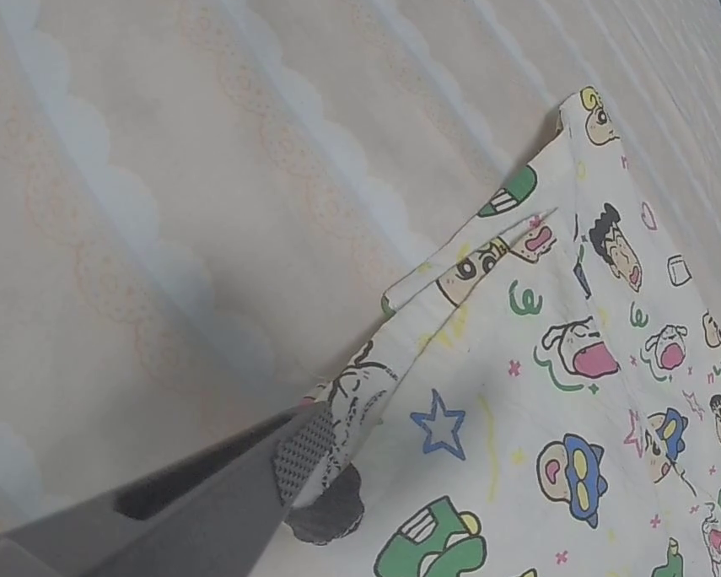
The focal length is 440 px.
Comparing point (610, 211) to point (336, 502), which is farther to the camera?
point (610, 211)

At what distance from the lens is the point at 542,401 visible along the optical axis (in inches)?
7.29

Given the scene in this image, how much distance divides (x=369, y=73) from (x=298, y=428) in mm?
159

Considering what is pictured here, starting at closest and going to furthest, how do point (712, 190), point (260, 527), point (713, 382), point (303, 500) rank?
point (260, 527), point (303, 500), point (713, 382), point (712, 190)

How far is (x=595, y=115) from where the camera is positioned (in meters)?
0.243

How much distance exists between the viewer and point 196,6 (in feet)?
0.522

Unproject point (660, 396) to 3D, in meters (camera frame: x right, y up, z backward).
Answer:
(0.191, -0.083, -0.247)

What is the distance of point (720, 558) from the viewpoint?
0.789 feet

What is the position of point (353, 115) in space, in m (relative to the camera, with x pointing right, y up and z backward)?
(-0.006, 0.073, -0.184)

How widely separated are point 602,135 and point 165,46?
254 millimetres

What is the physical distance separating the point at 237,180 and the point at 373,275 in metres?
0.062

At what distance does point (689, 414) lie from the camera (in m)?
0.256

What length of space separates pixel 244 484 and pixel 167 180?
0.357 feet

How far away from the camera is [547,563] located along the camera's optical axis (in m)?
0.174

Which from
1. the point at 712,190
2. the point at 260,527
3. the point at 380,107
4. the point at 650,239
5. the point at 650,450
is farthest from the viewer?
the point at 712,190

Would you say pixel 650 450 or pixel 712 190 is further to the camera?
pixel 712 190

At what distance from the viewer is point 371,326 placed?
176 mm

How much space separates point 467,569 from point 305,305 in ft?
0.387

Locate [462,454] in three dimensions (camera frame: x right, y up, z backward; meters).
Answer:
(0.034, -0.062, -0.160)

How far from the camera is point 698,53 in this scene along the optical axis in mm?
442

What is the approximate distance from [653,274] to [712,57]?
560 mm

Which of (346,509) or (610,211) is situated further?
(610,211)

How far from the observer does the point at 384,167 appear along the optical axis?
0.187 metres
